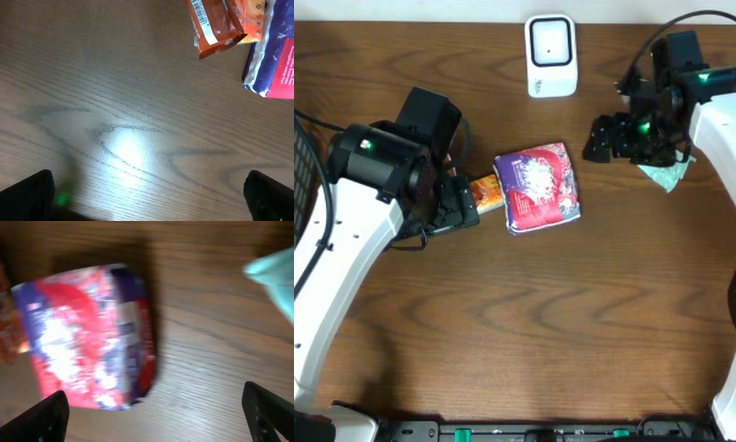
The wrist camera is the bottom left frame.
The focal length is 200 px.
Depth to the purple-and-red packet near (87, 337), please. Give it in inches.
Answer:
6.3
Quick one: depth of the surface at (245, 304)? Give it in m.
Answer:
0.160
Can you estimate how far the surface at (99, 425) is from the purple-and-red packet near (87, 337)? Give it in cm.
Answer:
17.0
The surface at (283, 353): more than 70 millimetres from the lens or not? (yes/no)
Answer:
Yes
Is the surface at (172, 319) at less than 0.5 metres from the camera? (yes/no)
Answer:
Yes
